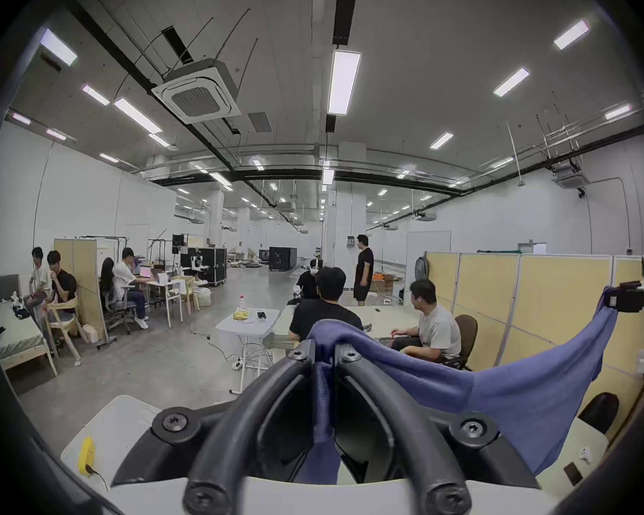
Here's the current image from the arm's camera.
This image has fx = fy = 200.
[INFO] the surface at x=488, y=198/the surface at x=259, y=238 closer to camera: the surface at x=488, y=198
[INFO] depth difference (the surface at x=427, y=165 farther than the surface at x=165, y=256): 2.5 m
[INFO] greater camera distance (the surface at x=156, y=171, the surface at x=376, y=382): the surface at x=156, y=171
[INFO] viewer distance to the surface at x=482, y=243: 5.6 m
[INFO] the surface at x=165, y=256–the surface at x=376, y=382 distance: 6.0 m
